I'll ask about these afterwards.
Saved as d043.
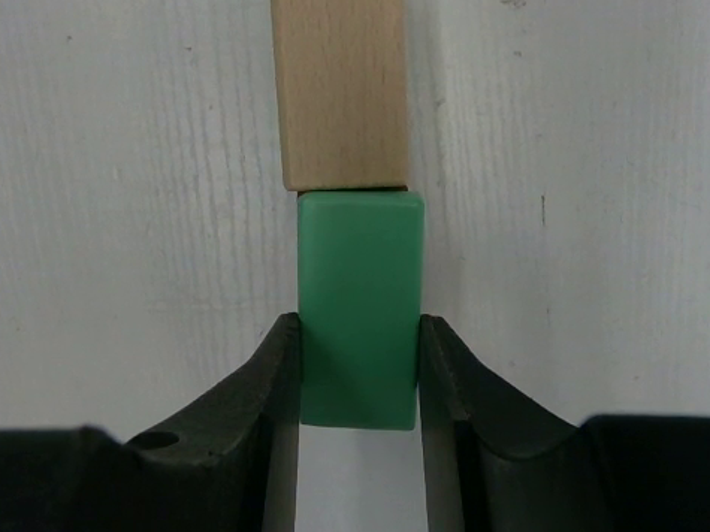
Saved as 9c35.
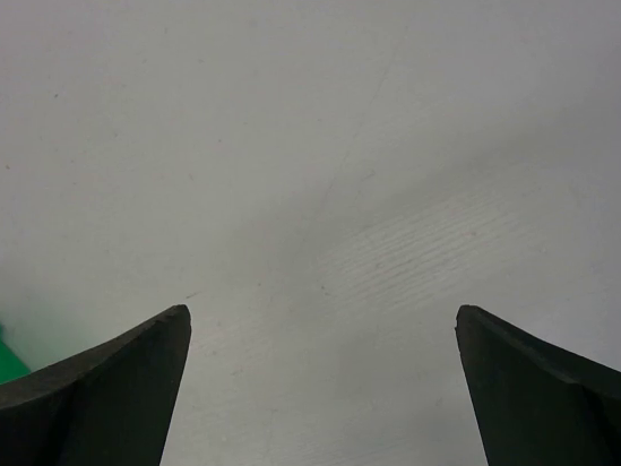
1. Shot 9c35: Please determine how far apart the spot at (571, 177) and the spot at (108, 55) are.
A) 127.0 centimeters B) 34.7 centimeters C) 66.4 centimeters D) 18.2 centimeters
B
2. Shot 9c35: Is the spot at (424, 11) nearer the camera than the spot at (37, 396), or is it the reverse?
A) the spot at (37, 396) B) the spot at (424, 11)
A
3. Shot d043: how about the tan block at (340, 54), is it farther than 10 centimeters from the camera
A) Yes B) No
A
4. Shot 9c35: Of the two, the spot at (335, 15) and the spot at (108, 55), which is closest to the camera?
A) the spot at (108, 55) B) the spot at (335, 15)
B
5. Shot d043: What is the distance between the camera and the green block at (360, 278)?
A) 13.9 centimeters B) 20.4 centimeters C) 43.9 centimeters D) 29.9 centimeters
A
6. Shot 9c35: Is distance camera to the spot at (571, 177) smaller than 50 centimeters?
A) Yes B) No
A
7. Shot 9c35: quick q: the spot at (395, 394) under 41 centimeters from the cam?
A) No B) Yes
B
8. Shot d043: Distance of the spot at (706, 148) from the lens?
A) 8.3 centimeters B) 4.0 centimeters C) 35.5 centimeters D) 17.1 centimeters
D
